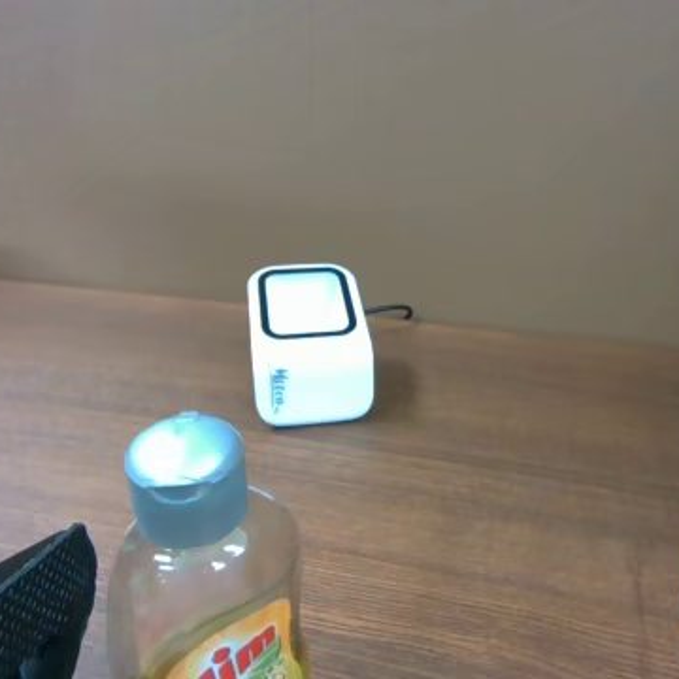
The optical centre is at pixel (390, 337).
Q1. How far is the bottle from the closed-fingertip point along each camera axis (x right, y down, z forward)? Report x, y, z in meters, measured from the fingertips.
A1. (-0.051, 0.031, 0.074)

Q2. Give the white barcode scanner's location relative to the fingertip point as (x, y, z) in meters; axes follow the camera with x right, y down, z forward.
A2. (-0.060, -0.034, 0.369)

